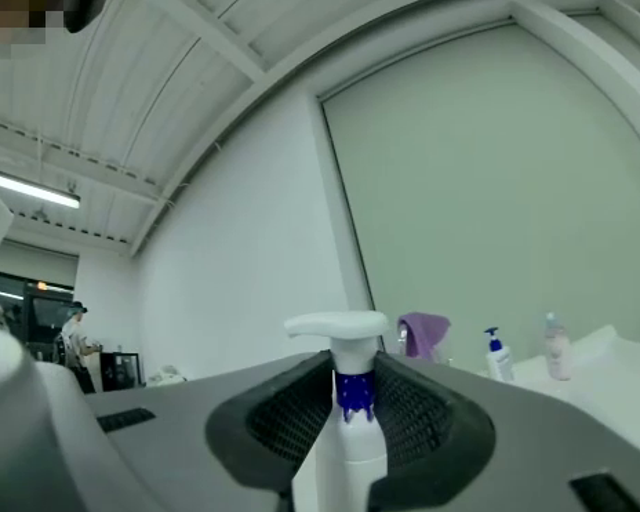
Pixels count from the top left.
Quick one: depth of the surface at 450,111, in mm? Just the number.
766

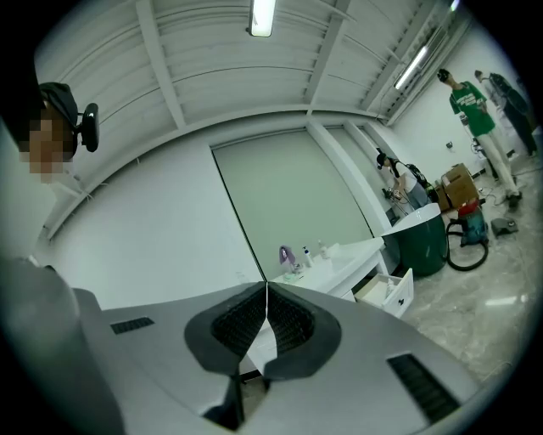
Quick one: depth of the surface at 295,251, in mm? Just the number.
1290

